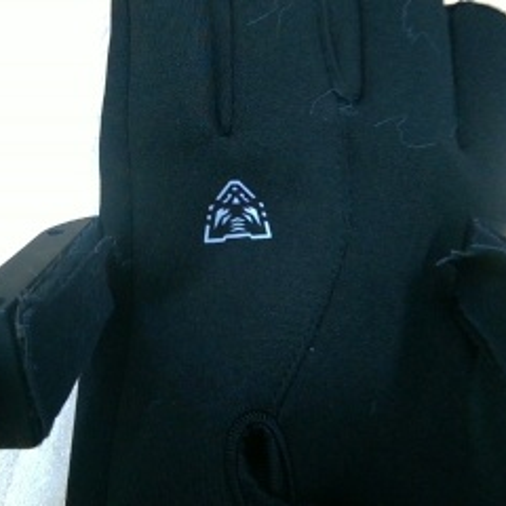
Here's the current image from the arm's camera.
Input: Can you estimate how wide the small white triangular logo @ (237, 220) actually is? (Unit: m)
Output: 0.013
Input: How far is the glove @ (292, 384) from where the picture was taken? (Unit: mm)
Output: 96
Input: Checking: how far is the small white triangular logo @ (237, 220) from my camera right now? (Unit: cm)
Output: 10.6
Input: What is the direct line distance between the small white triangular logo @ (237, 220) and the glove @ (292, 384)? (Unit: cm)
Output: 3.8
